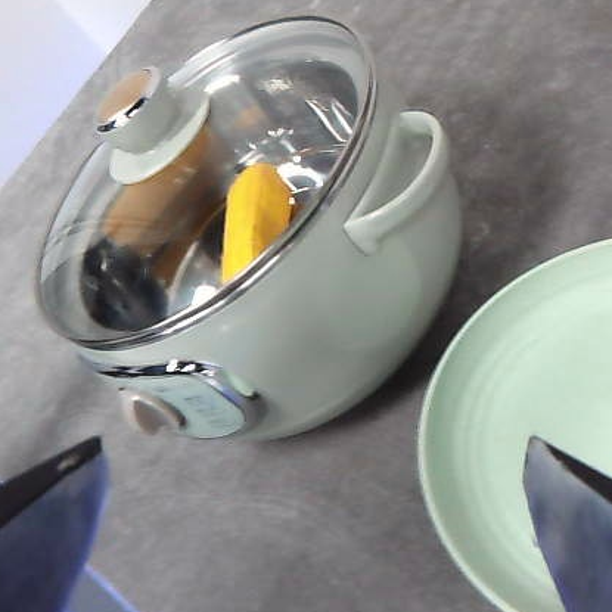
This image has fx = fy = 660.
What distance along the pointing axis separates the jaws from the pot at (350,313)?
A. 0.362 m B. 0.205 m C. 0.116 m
B

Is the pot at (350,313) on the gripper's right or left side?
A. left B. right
B

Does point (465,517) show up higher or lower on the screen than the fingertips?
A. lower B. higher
A

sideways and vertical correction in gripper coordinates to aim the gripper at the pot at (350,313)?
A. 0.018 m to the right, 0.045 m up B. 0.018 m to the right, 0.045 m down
B

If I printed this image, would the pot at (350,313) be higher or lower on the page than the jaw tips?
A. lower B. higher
B

